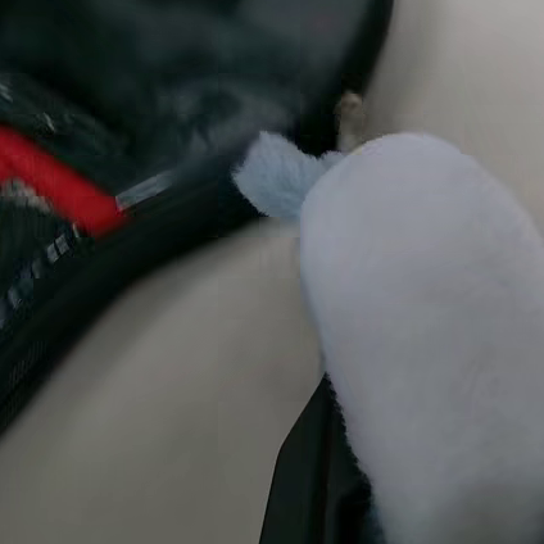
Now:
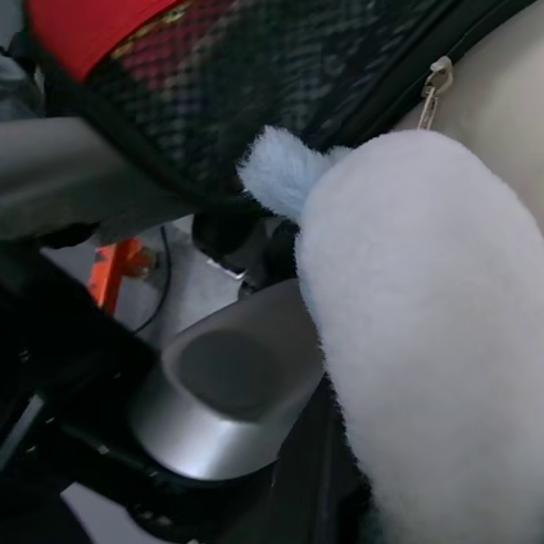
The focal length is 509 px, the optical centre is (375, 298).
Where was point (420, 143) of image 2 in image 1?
moved
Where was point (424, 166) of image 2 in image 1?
moved
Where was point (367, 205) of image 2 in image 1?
moved
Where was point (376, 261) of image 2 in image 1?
moved
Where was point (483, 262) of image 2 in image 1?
moved
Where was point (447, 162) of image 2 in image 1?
moved
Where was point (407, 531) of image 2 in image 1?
moved
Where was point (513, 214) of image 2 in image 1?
moved
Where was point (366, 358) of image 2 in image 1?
moved
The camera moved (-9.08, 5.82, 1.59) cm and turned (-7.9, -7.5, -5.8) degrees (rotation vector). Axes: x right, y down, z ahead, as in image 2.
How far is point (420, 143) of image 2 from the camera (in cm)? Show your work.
In image 1: it moved, so can't triangulate
Depth by eye ≈ 6.9 cm
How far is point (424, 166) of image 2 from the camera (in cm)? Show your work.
In image 1: it moved, so can't triangulate
Depth by eye ≈ 6.5 cm
